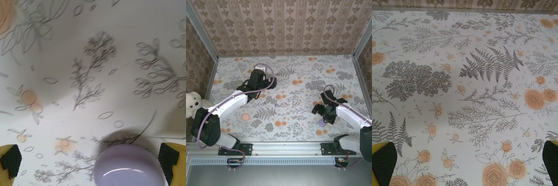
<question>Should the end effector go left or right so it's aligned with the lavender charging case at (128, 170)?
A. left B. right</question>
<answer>B</answer>
